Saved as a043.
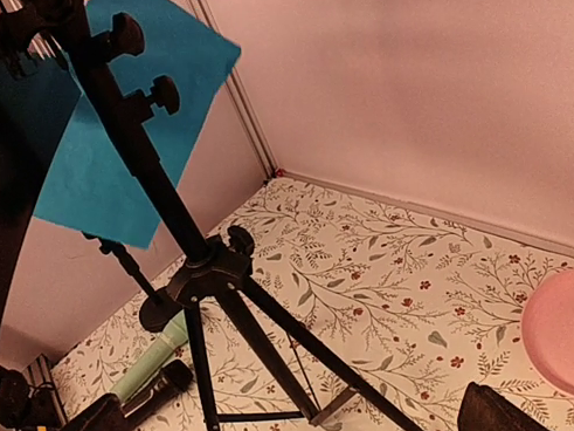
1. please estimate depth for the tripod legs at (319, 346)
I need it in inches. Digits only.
12.3
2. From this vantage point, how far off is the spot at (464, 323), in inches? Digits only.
19.3
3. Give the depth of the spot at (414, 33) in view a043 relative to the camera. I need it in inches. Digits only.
20.0
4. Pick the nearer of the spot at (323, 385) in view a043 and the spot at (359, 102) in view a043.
spot at (323, 385) in view a043
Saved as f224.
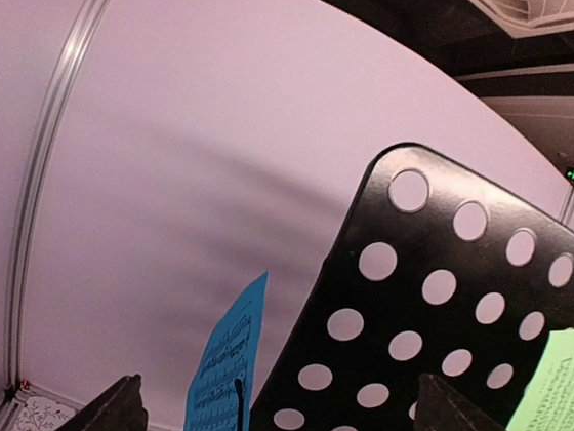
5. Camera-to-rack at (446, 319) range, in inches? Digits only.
7.6
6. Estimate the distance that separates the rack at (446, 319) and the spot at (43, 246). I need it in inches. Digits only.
25.3
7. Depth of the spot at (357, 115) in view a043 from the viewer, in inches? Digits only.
27.6
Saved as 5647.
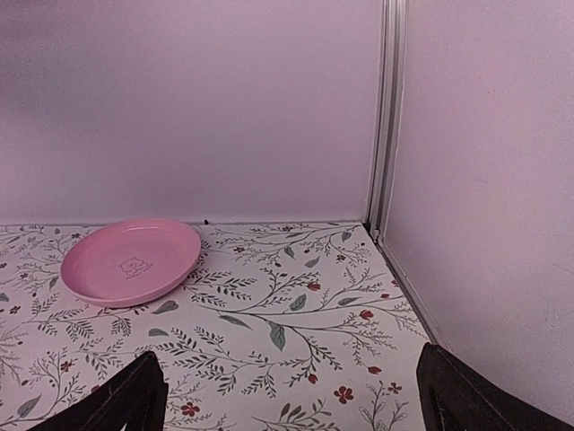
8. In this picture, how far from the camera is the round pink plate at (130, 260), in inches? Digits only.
14.9
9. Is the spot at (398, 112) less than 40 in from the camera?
yes
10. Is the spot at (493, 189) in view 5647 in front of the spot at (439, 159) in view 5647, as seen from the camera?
yes
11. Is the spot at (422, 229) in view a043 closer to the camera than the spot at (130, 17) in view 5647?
no
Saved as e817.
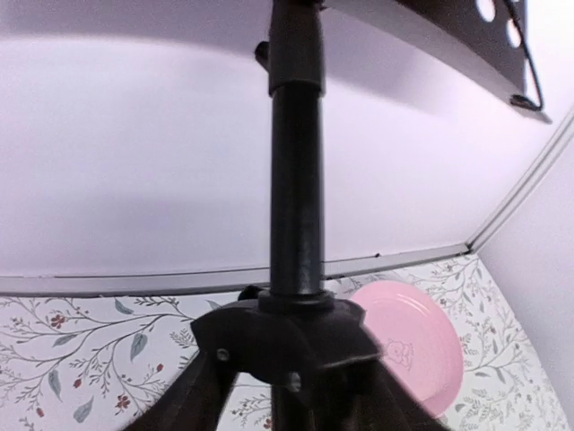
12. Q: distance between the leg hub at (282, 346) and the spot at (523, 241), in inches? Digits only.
26.3
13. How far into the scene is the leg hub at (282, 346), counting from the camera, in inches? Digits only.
3.0
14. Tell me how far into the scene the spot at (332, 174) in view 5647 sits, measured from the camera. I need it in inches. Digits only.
20.3
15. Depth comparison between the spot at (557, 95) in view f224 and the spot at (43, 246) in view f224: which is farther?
spot at (557, 95) in view f224
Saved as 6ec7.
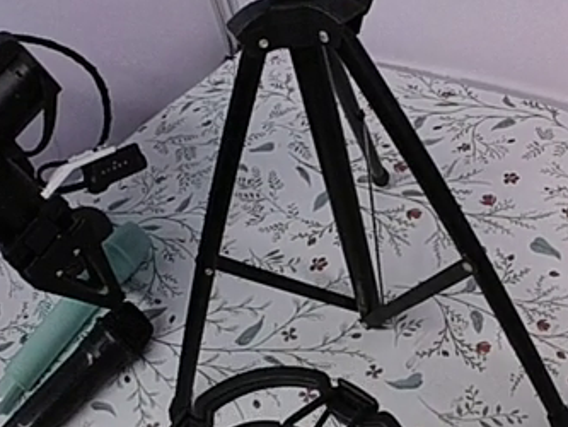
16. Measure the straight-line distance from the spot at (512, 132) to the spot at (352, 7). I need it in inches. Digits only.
15.7
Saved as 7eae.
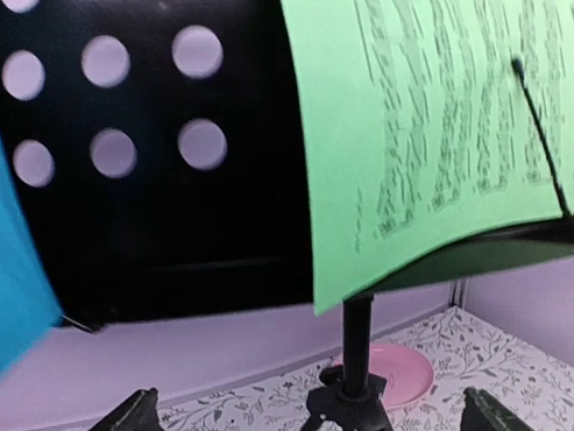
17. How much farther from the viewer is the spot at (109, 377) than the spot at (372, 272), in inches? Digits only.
17.4
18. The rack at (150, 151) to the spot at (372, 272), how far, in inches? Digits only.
4.5
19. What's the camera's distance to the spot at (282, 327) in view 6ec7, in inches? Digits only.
19.4
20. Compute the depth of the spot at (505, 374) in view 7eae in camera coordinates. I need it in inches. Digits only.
25.9
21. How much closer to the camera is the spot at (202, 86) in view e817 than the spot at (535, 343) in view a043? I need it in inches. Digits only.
8.4
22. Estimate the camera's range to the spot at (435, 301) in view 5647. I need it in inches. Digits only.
14.0
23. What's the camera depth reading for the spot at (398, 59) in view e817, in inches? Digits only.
9.1
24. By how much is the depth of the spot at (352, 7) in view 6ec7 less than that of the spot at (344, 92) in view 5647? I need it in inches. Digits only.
7.3
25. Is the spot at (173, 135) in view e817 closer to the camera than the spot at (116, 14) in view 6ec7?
yes
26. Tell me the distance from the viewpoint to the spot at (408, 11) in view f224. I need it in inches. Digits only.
96.2
